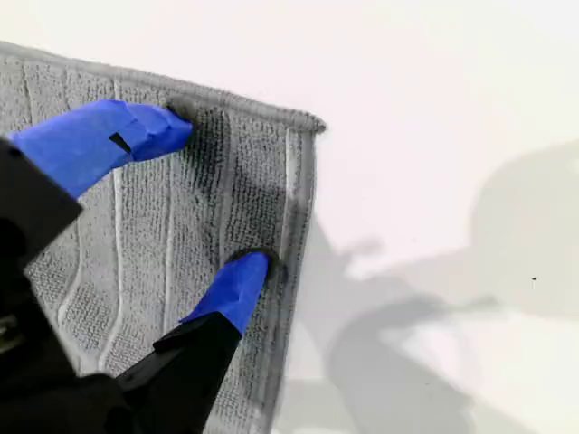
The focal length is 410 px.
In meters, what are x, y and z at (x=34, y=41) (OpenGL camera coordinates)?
(-0.118, 0.080, -0.186)

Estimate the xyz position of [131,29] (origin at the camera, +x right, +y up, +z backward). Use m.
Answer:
(-0.063, 0.073, -0.160)

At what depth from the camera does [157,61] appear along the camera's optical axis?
0.515 ft

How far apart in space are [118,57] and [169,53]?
2.7cm

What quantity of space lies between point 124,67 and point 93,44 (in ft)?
0.066

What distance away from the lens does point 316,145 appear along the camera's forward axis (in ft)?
0.447

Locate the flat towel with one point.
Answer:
[118, 272]

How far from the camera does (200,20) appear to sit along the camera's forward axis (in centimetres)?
14.5

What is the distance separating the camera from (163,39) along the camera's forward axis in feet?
0.505

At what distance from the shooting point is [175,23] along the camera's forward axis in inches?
5.91

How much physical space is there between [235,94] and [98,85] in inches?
2.70

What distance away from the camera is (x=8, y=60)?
0.195m

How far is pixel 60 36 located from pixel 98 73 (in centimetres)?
2.9

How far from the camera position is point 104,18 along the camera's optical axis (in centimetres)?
16.6

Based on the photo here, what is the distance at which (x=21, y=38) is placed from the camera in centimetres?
19.0
